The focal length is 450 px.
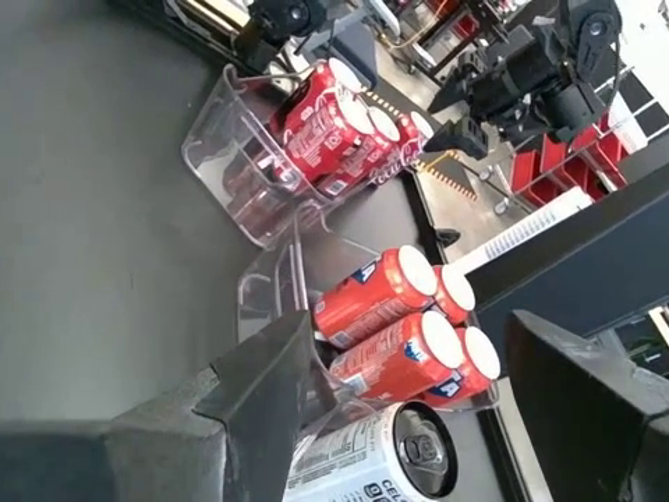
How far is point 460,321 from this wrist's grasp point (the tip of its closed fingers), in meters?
0.372

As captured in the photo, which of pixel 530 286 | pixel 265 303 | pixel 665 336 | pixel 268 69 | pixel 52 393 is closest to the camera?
pixel 52 393

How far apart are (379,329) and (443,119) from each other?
429mm

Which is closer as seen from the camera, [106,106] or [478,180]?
[106,106]

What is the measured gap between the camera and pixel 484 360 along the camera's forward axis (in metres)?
0.422

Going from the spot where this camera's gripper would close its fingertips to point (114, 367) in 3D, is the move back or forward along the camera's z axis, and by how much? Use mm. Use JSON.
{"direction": "forward", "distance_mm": 217}

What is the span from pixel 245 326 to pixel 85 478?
0.387 metres

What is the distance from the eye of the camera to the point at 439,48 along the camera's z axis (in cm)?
504.4

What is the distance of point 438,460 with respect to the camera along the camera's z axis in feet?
0.836

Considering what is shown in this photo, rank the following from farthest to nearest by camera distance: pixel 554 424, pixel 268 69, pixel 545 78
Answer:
pixel 268 69 > pixel 545 78 > pixel 554 424

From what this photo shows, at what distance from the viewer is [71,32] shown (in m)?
0.467

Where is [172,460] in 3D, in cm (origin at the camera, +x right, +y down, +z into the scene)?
(-1.6, 2.1, 4.6)

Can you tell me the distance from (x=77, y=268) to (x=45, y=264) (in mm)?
20

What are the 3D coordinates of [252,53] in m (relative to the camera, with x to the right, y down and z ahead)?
(-0.110, -0.268, 0.620)

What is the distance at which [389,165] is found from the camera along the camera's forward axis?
0.708 metres

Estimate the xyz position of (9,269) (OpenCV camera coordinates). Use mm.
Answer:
(-216, 12, 313)

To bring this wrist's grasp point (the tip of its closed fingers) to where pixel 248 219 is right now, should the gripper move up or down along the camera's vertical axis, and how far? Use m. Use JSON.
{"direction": "up", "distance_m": 0.050}

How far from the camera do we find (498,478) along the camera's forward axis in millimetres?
565

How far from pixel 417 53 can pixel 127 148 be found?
190.26 inches

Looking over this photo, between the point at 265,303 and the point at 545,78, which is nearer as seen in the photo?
the point at 265,303

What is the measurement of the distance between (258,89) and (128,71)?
13.6 centimetres

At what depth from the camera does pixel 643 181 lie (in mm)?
1379

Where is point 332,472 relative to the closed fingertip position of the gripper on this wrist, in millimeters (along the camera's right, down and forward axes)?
(-19, 107, 149)

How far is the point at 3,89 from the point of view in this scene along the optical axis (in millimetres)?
381

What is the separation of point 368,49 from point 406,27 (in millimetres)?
3168

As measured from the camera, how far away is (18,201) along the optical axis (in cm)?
34.2

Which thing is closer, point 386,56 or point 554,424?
point 554,424
